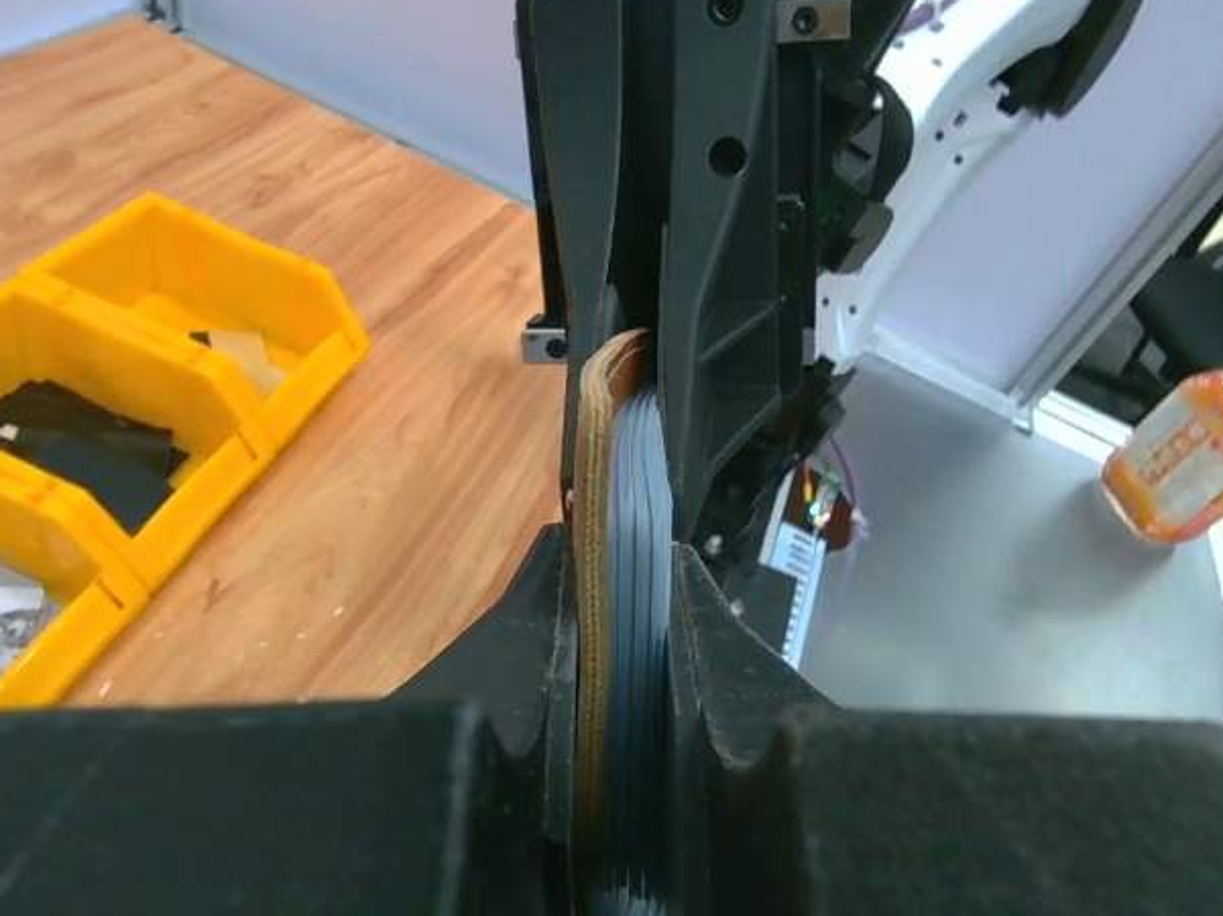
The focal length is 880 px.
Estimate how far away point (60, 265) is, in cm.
55.0
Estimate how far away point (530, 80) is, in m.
0.192
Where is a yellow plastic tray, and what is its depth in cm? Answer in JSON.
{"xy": [171, 275], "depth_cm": 63.9}
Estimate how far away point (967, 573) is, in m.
0.718
